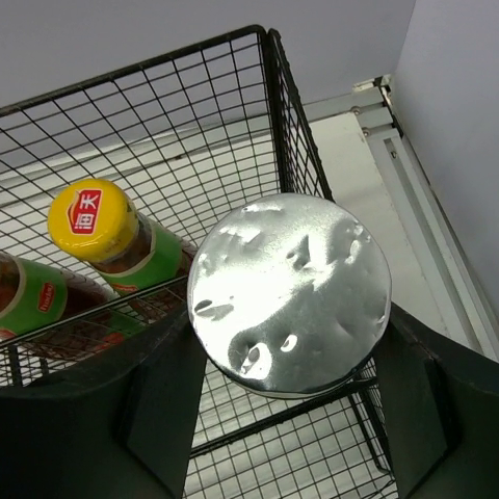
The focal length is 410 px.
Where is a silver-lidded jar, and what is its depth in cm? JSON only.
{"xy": [289, 288], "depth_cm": 11.4}
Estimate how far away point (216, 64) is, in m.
0.381
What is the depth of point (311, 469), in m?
0.328
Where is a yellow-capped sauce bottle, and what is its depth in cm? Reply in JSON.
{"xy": [96, 224], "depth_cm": 15.6}
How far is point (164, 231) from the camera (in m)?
0.199
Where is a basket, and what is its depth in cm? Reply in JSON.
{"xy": [132, 134], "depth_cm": 43.1}
